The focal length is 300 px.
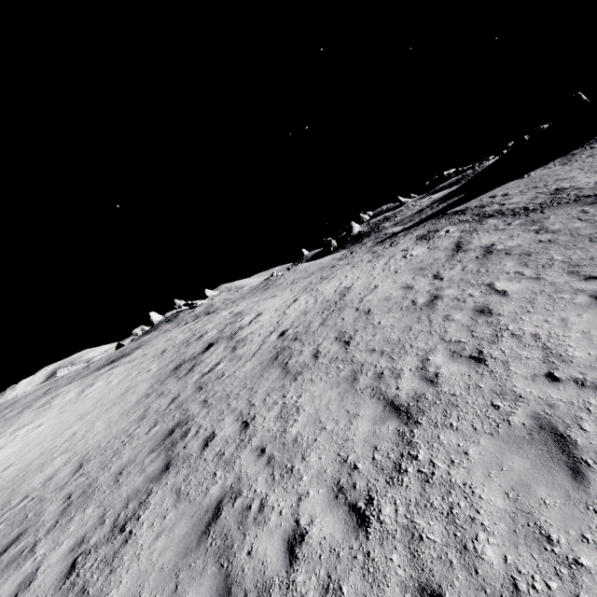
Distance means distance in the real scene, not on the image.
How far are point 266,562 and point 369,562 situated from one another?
1.57 meters

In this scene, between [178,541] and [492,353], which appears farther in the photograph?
[492,353]

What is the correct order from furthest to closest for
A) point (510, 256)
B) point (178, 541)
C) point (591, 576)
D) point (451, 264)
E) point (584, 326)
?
point (451, 264)
point (510, 256)
point (584, 326)
point (178, 541)
point (591, 576)

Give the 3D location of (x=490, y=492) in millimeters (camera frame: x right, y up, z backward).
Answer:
(2584, -2622, -4023)

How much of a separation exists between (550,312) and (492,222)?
11.1 metres

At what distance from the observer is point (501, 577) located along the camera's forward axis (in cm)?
322

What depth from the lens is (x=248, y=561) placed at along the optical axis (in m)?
4.52

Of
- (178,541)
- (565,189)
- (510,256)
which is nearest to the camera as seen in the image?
(178,541)

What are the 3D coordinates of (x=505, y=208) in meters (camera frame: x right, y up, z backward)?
(12.24, 5.33, -17.69)

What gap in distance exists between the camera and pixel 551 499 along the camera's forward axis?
3.68 m

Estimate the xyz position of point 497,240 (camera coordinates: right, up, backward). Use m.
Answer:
(8.71, 2.55, -13.05)

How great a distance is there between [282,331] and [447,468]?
32.5 ft

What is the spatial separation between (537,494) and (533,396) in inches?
72.3

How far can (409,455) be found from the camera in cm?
505

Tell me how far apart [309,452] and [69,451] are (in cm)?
957

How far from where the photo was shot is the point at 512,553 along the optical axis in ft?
11.0

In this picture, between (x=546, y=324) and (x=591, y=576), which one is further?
(x=546, y=324)

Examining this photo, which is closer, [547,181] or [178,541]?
[178,541]

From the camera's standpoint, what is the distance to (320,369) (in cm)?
901

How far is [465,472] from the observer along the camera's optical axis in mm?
4410

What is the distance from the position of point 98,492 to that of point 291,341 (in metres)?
7.35

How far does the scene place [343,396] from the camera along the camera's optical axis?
7293mm

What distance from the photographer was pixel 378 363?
8.03 meters
